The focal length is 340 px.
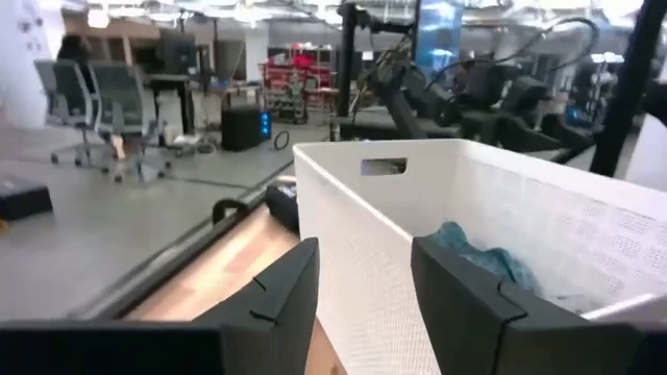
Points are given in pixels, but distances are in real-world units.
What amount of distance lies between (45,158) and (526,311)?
5.20 metres

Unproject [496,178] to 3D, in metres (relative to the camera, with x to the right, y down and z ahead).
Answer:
(0.232, -0.017, 0.486)

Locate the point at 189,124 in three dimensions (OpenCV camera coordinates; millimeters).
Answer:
(-2086, -937, 4763)

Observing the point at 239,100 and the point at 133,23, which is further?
the point at 239,100

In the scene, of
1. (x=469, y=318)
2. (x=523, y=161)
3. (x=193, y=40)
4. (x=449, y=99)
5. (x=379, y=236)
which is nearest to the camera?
(x=469, y=318)

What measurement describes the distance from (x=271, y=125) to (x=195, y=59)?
1.40 meters

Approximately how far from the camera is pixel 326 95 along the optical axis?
522.0 centimetres

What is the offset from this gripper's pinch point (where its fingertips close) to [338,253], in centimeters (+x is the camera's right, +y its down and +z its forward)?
(-0.8, 4.1, 21.2)

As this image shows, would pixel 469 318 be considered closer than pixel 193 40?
Yes

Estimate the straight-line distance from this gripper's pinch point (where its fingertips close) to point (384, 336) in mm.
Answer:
179

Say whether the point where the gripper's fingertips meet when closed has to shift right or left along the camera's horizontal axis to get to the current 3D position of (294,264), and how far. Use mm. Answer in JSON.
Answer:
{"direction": "left", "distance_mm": 20}

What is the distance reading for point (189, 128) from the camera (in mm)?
4794

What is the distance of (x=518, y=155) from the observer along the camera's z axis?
45.3cm

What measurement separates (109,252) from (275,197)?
216.8cm

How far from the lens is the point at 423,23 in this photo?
3.726 ft

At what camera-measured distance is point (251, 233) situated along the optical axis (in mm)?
677

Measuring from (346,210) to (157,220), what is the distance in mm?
2928

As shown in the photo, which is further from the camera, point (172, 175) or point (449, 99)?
point (172, 175)

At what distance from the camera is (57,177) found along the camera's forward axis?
348.1 centimetres

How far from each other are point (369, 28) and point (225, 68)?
166.66 inches

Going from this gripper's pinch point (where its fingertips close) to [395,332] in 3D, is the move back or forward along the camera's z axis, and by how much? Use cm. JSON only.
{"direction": "forward", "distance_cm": 13.1}

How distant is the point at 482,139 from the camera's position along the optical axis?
1.792 ft

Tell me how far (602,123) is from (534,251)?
39.7 centimetres

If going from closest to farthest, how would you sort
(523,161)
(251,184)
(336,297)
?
(336,297)
(523,161)
(251,184)

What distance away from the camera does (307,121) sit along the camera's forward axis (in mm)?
5337

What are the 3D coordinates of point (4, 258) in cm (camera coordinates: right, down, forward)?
(-217.0, 44.7, 218.9)

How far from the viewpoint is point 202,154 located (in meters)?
4.61
